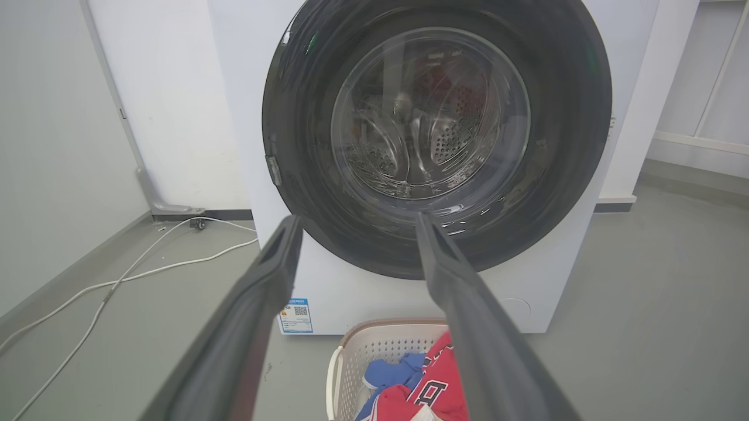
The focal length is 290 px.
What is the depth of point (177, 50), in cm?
90.5
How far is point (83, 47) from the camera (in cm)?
84.2
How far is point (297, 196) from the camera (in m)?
0.454
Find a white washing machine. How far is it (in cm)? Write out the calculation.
Location: (417, 106)
Edges: (244, 167), (607, 167)
Span in pixels = 607 − 244 = 363 px
Real span ≈ 58.5 cm
Distance from the camera = focal length × real span / span in pixels = 290 × 58.5 / 363 = 46.7 cm
